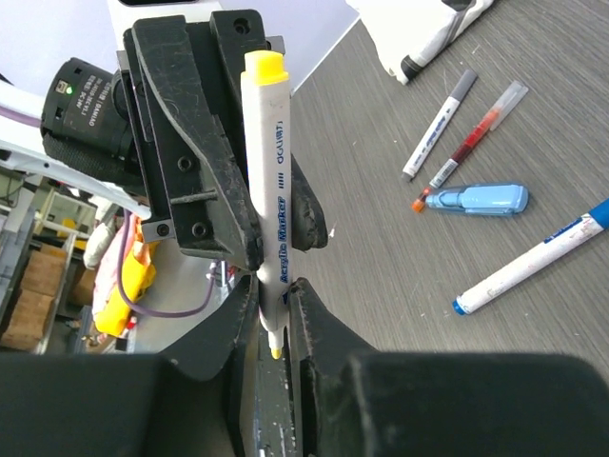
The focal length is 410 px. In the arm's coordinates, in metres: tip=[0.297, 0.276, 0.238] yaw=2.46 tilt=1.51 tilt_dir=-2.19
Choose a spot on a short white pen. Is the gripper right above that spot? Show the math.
Short white pen: pixel (265, 76)
Spot straight below the gripper: (273, 283)
Offset right in the picture ≈ 0.051 m
Offset up in the picture ≈ 0.023 m
Picture right, in the arm's axes = (cos(yaw), sin(yaw)) = (cos(2.46), sin(2.46)) = (-0.777, 0.630)
Picture up, in the arm's axes = (-sin(yaw), cos(yaw)) = (-0.630, -0.777)
Move = offset right · picture right + offset up · picture up = 0.051 · (-0.777, 0.630) + 0.023 · (-0.630, -0.777) = (-0.054, 0.014) m
Goal = tip + move = (0.297, 0.276) + (-0.054, 0.014) = (0.243, 0.290) m
Distance to move = √((-0.054)² + 0.014²) = 0.056 m
Lined up (within 0.02 m)? 0.056 ≥ 0.02, so no
